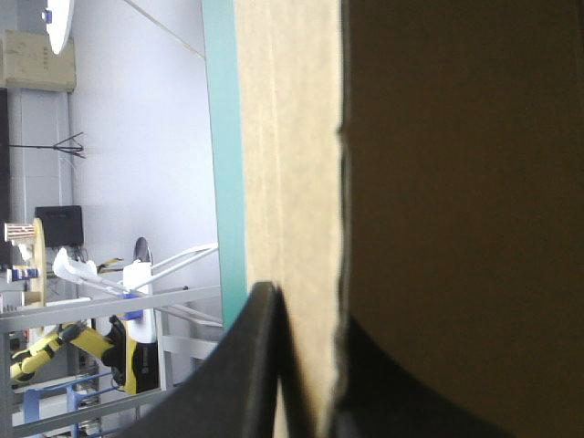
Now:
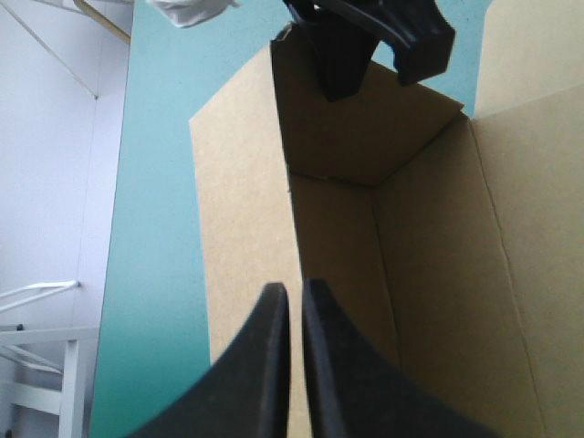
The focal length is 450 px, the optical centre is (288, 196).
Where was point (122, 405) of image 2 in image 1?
hidden
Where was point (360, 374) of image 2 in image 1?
on the gripper
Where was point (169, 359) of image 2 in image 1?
hidden
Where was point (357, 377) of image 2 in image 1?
on the gripper
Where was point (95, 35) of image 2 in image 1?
out of view
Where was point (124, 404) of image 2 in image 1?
hidden
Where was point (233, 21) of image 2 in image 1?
out of view
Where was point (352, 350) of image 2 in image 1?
on the gripper
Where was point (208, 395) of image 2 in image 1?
on the gripper
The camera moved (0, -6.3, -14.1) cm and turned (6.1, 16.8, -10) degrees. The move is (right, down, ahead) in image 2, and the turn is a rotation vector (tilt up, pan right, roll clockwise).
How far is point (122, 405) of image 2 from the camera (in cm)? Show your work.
Same point in image 1: hidden, so can't triangulate
Depth ~ 59.2 cm
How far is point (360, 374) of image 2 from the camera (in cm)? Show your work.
Same point in image 1: it moves with the camera, so can't triangulate
Depth ~ 7.4 cm
